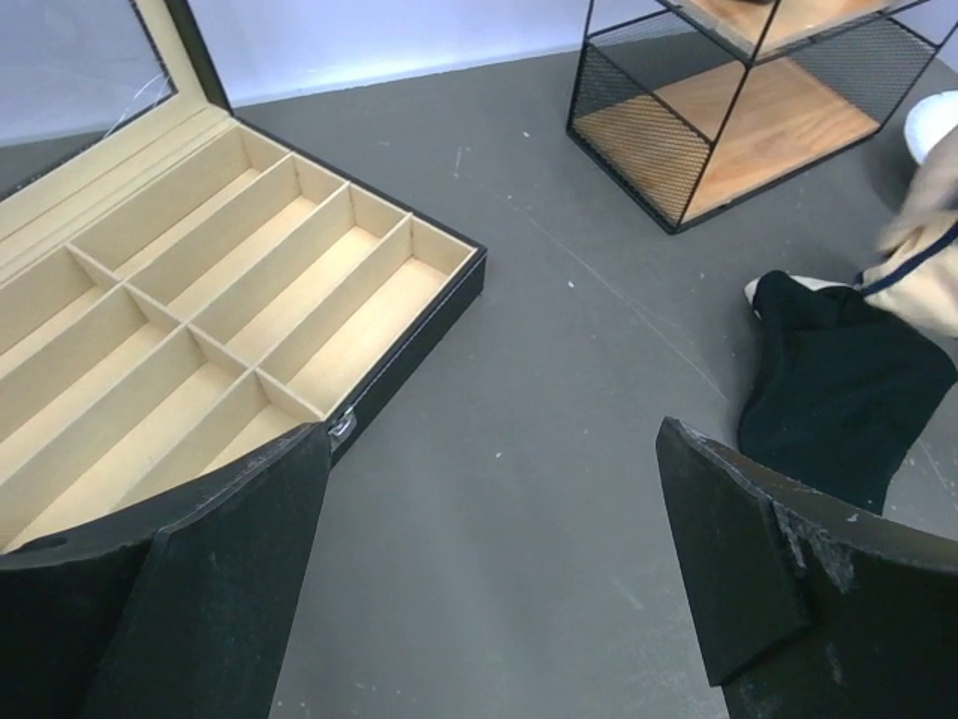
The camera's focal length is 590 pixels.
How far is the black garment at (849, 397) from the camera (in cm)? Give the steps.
True size ≈ 12.2 cm
Edge pixels: (762, 354), (920, 433)
Apparent size = √((920 − 762)² + (433 − 354)²) = 177 px
Distance from the camera = focal length × true size / apparent size = 590 × 12.2 / 177 = 40.7 cm
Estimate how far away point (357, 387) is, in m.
0.358
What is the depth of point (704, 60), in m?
0.639
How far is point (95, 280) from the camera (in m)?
0.420
